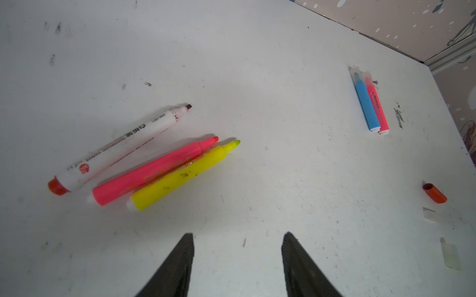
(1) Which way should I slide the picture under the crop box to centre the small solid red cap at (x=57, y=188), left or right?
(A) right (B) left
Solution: A
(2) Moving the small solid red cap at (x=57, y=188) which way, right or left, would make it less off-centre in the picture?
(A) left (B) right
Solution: B
